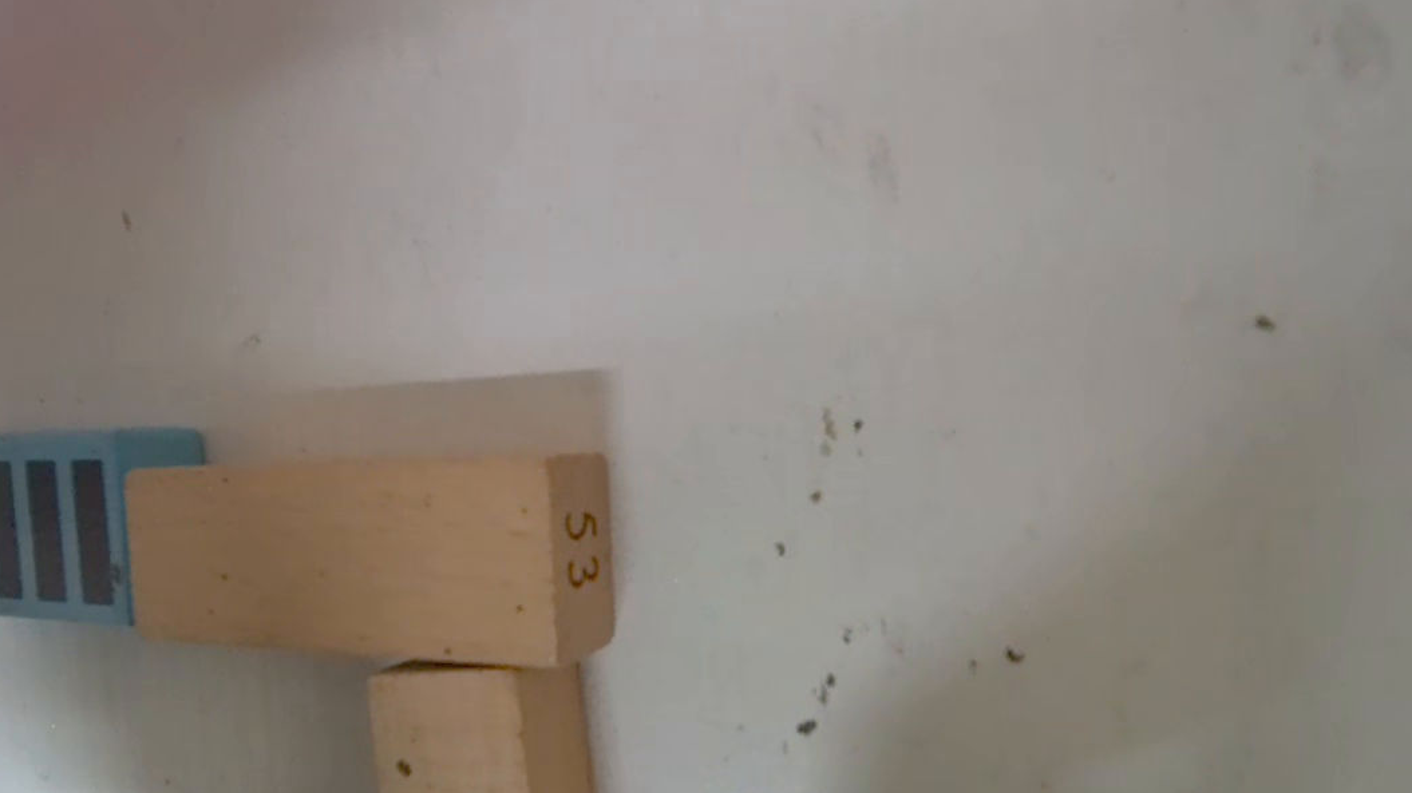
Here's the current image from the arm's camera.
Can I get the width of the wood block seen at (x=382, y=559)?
about 0.025 m
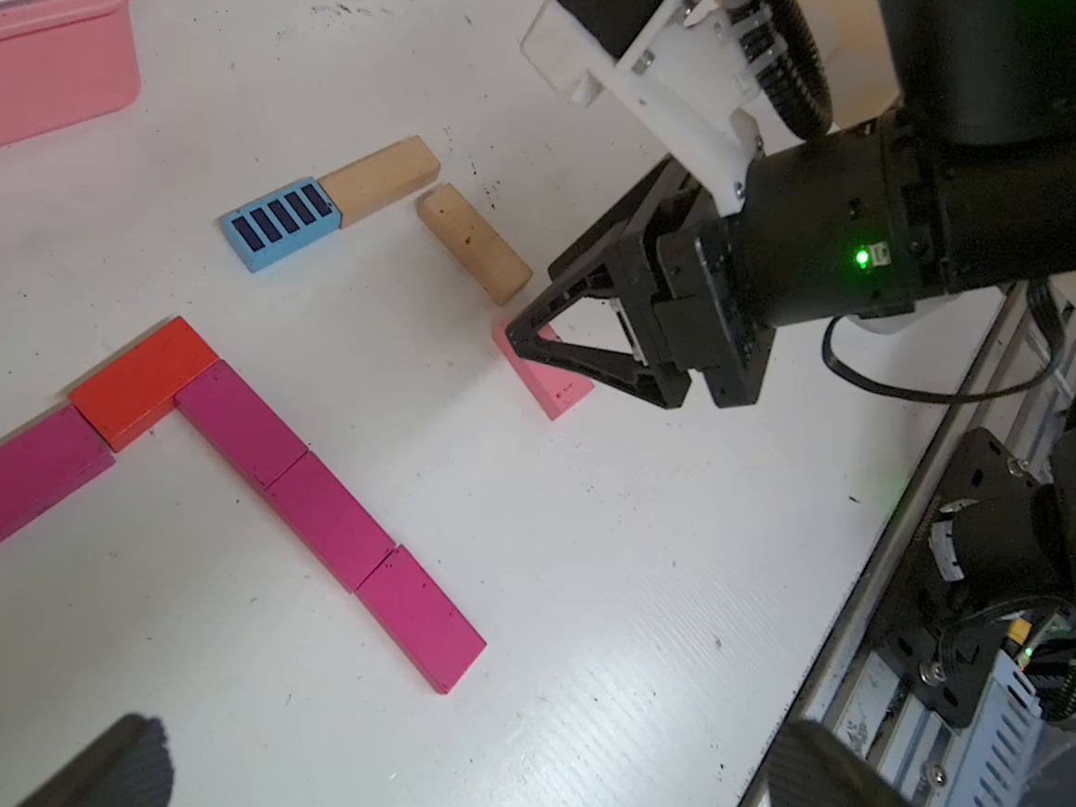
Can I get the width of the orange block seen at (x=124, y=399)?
about 0.032 m
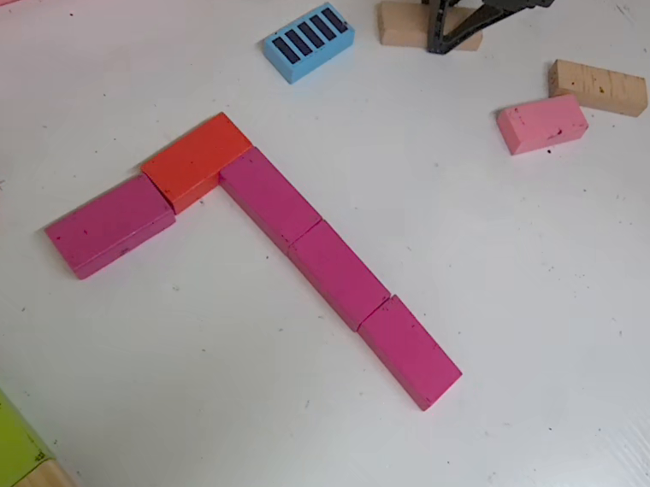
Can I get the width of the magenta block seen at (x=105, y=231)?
about 0.033 m
